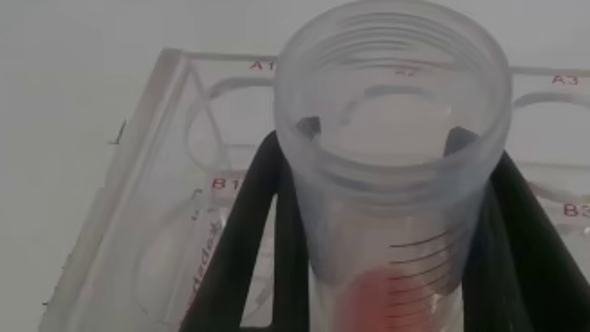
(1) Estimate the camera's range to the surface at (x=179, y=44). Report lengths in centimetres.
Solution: 26.8
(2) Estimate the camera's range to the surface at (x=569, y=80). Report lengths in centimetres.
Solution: 22.9
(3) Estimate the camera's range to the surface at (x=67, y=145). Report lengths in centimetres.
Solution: 24.0
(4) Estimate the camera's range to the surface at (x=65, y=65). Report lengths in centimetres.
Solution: 26.8
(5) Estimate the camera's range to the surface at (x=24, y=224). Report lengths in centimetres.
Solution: 21.9
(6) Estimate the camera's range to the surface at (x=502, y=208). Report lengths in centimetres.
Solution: 9.7
